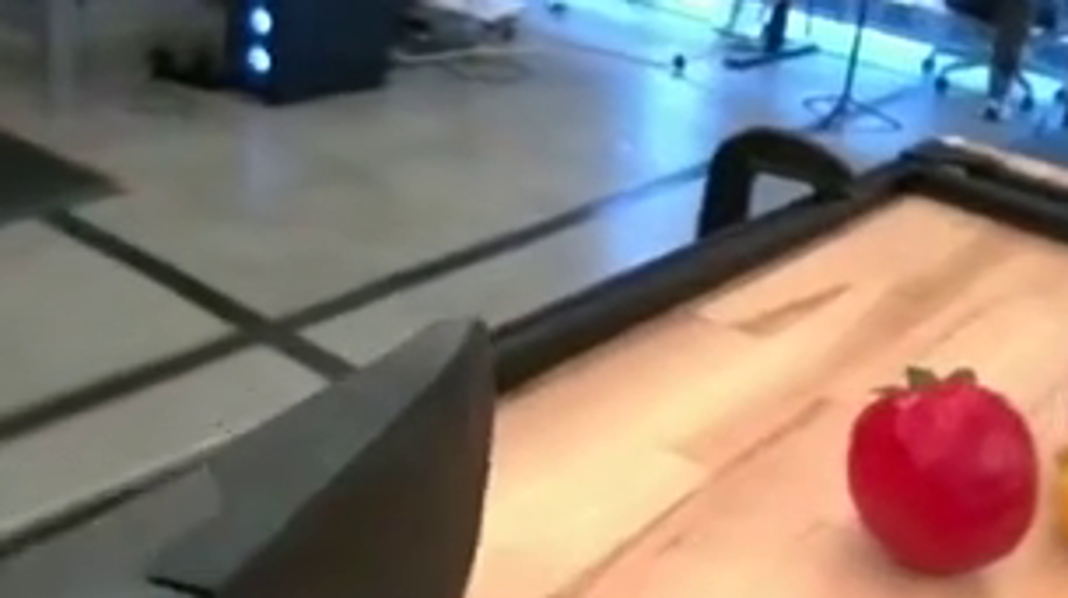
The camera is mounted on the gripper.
Before I do anything, I need to know how wide the red tomato seen at (940,431) is.
=> 6.4 centimeters
